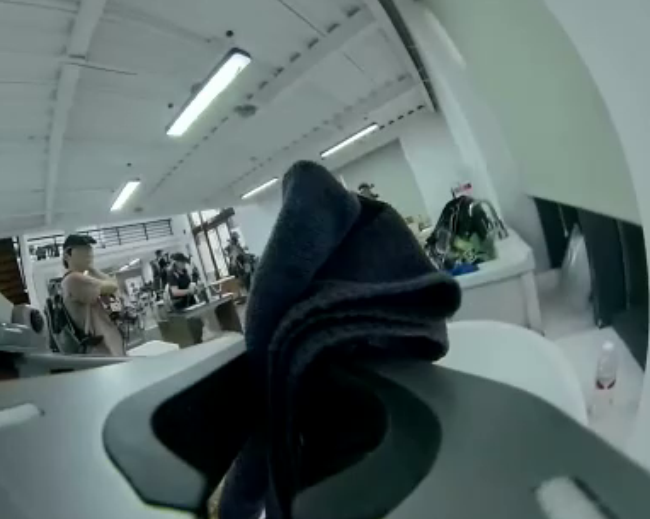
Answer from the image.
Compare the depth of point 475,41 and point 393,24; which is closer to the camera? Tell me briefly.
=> Point 475,41.
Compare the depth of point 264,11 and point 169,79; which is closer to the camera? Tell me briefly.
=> Point 264,11.
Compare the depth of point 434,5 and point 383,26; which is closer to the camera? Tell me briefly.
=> Point 434,5.
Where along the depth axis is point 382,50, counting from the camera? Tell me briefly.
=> About 2.40 m.
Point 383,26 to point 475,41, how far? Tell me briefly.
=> roughly 1.35 m
